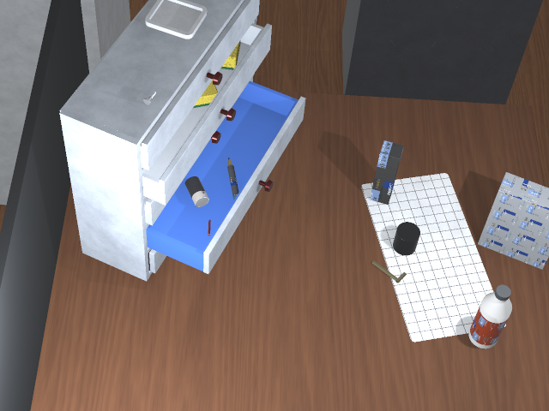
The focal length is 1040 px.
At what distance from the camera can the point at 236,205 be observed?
2.17 meters

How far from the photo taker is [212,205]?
2264 millimetres

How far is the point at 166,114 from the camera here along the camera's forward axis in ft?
6.40

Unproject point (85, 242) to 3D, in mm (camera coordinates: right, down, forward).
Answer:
(-409, 81, 2256)

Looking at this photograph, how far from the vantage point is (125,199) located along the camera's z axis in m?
2.05

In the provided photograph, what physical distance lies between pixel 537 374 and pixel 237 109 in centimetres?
89.5

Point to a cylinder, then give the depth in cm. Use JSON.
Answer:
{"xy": [406, 238], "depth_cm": 230.2}

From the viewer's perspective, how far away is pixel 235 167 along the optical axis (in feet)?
7.64

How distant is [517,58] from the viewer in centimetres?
361.7

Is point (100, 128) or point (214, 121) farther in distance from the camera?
point (214, 121)

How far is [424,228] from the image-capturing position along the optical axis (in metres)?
2.39

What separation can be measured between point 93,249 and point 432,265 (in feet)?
2.46

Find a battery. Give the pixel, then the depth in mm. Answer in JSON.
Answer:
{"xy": [196, 192], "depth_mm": 2242}

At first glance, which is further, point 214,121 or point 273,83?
point 273,83

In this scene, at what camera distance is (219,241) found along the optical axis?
7.013ft

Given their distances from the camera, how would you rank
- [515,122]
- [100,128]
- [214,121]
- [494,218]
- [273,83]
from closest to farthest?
1. [100,128]
2. [214,121]
3. [494,218]
4. [515,122]
5. [273,83]

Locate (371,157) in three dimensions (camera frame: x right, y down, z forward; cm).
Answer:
(23.4, -11.4, 250.5)

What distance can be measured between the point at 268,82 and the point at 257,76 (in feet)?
0.16

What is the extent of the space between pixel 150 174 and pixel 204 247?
7.42 inches
